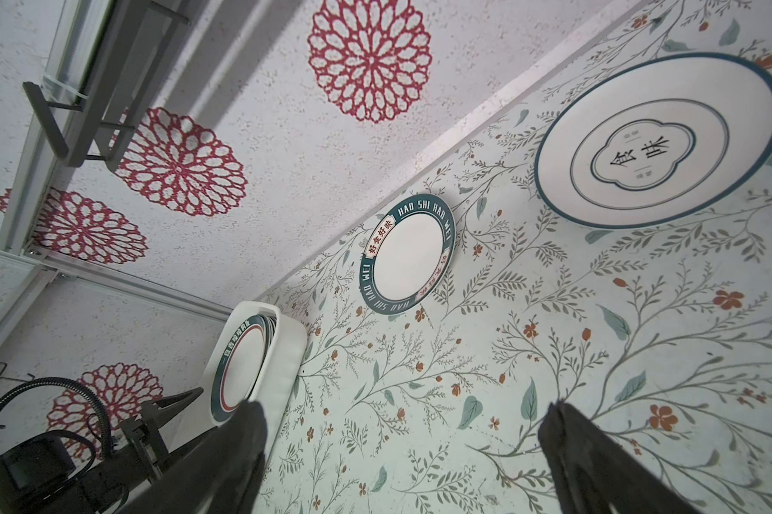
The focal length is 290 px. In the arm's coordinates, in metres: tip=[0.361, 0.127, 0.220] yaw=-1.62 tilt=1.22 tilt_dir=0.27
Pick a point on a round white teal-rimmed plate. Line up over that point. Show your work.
Round white teal-rimmed plate: pixel (658, 142)
Spot straight below the gripper: (587, 453)
Error right in the image ≈ 0.141 m
Error up in the image ≈ 0.221 m
Image right, in the arm's axes = (cos(yaw), sin(yaw)) = (cos(-1.62), sin(-1.62)) = (-0.049, -0.999)
Image up, in the arm's axes = (-sin(yaw), cos(yaw)) = (0.999, -0.049)
Move = error right × image right + error up × image up = 0.141 × (-0.049, -0.999) + 0.221 × (0.999, -0.049) = (0.214, -0.152) m
New position = tip + move = (0.361, 0.127) + (0.214, -0.152) = (0.575, -0.025) m
Distance to move = √(0.214² + (-0.152)²) = 0.262 m
Lined up already (within 0.02 m)? 0.262 ≥ 0.02, so no
